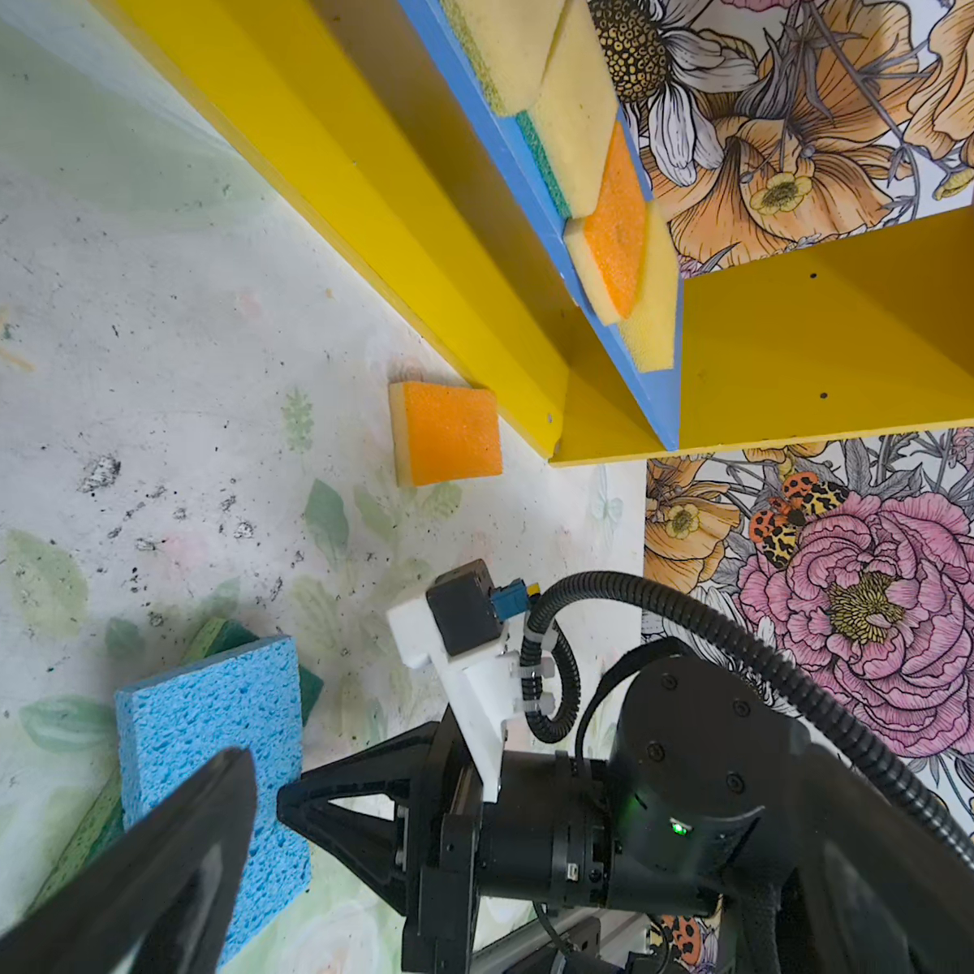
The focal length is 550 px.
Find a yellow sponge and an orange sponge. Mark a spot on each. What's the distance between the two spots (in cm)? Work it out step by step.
Yellow sponge: at (650, 322), depth ≈ 39.6 cm
Orange sponge: at (444, 417), depth ≈ 41.7 cm
Offset in the image plane ≈ 16.5 cm
Depth offset = 41.7 − 39.6 = 2.1 cm
Distance = √(offset in the image plane² + depth offset²) = √(16.5² + 2.1²) = 16.6 cm
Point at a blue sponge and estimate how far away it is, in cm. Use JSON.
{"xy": [228, 701], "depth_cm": 24.2}
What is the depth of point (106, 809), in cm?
22.8
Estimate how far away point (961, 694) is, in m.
0.695
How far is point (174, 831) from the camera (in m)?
0.074
